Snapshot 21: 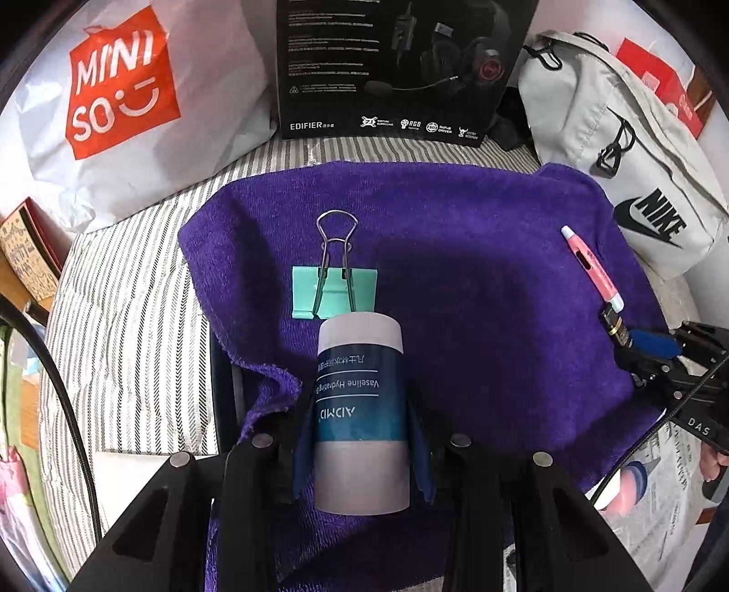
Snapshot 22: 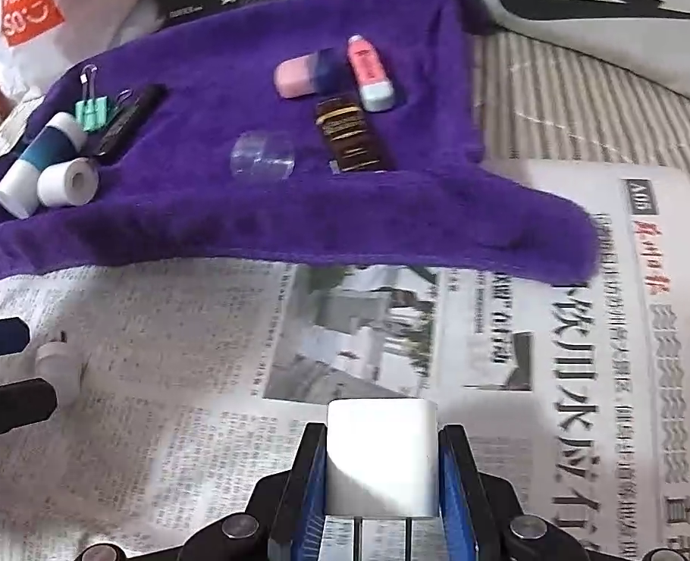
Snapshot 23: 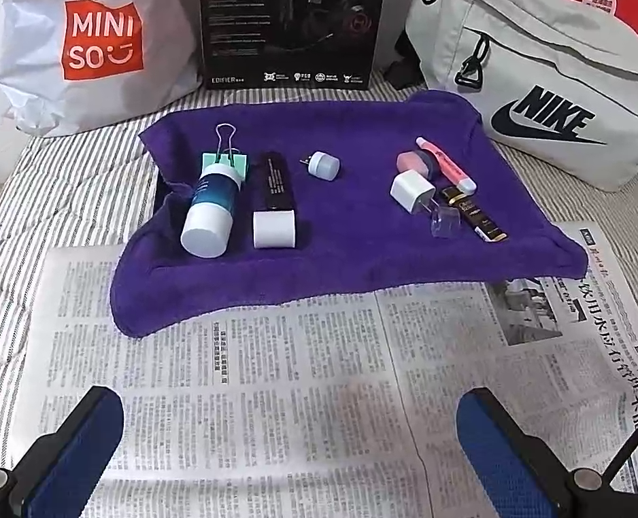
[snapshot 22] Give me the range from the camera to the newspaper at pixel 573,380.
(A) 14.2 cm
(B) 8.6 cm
(A)
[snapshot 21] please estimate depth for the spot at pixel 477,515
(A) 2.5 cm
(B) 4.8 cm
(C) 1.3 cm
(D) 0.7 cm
(B)
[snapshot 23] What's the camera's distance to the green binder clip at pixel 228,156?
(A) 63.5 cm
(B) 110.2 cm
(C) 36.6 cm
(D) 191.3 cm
(C)
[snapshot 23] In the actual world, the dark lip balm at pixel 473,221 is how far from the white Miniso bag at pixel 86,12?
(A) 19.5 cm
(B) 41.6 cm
(B)
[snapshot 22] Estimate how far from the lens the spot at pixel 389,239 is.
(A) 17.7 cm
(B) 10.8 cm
(A)
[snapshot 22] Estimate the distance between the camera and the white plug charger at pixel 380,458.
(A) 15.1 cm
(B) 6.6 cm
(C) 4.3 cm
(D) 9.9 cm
(D)
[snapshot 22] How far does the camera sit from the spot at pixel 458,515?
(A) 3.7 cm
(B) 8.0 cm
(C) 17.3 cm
(B)
